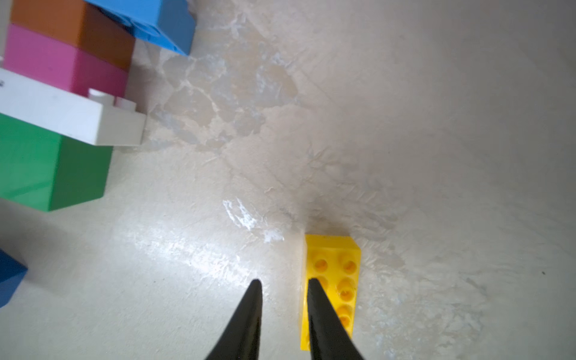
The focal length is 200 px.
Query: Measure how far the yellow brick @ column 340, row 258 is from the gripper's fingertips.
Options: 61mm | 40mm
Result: 40mm
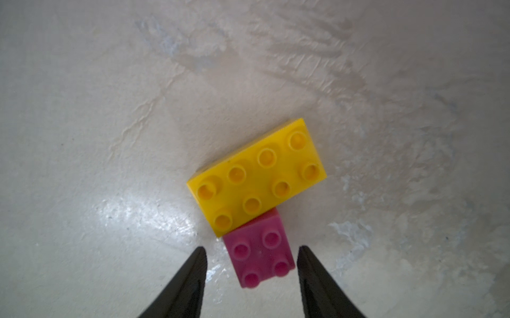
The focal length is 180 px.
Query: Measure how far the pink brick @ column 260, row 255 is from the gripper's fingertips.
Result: 4mm
